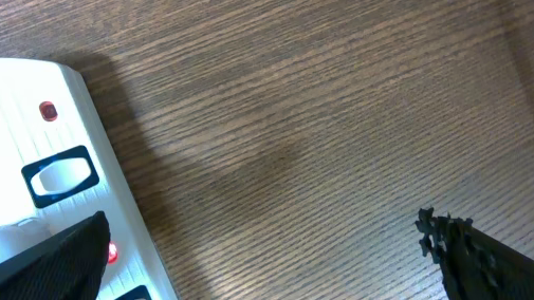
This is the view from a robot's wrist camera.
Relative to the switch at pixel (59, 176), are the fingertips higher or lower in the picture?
lower
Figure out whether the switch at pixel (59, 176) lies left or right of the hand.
left
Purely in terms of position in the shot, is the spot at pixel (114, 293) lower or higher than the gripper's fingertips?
lower
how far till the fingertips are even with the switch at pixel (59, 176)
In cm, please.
2.5 centimeters
